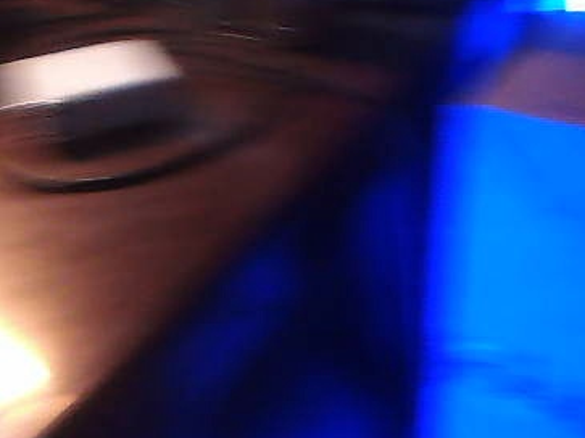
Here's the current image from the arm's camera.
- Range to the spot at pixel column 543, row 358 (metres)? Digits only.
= 0.419
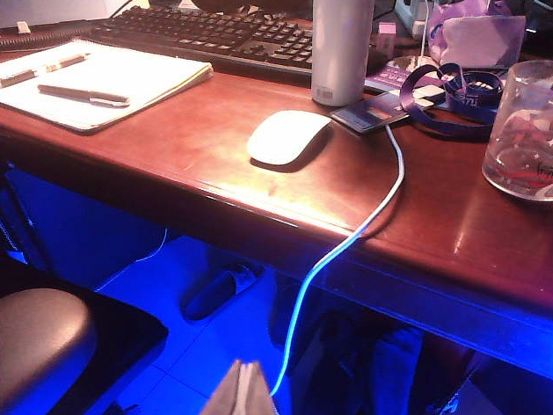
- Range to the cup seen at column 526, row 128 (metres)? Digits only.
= 0.294
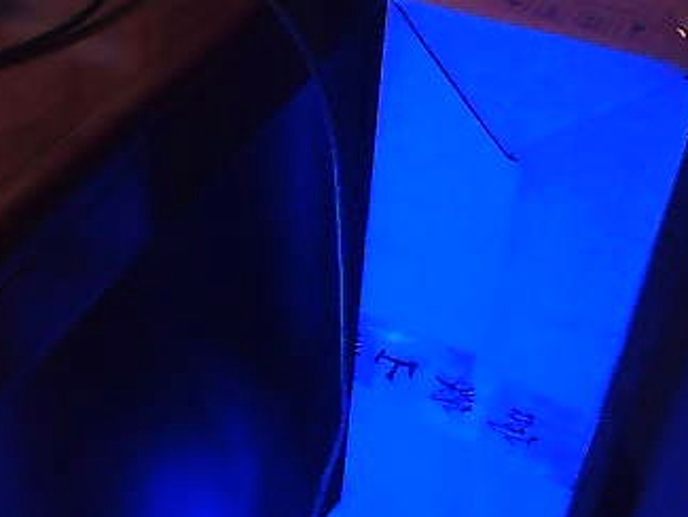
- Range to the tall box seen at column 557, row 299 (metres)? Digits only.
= 0.390
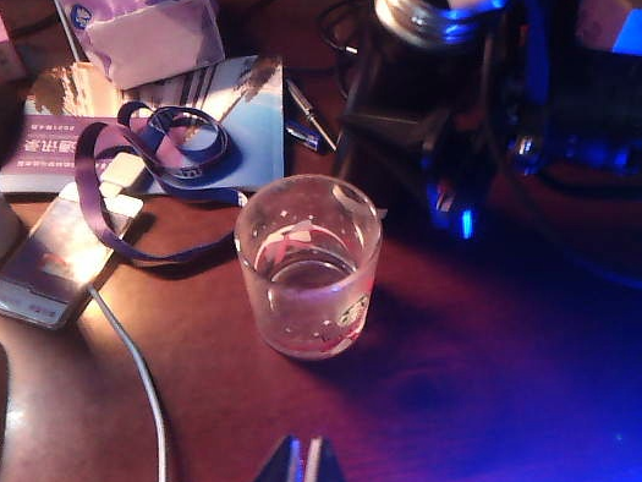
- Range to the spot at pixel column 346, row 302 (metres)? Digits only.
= 0.300
